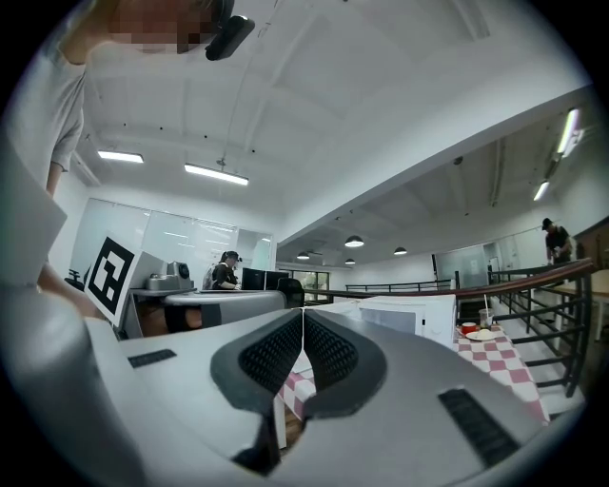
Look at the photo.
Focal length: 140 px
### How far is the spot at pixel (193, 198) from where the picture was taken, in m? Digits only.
3.02

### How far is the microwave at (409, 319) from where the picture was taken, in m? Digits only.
0.58

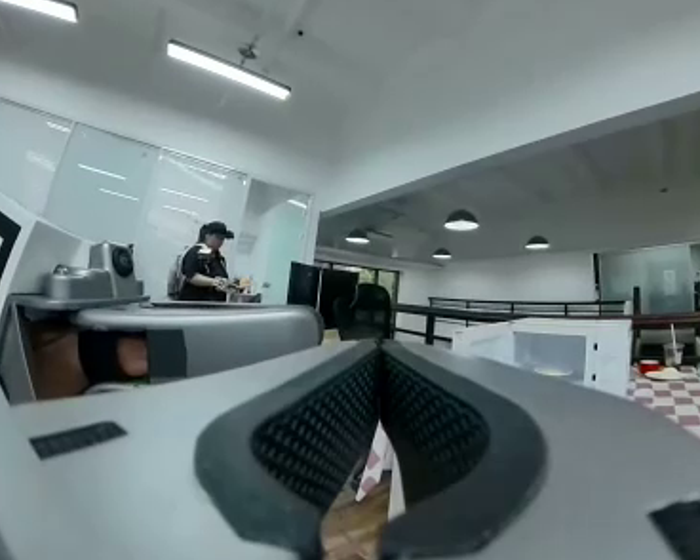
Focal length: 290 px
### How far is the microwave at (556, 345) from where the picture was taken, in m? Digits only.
1.06

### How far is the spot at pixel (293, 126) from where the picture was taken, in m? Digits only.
3.68

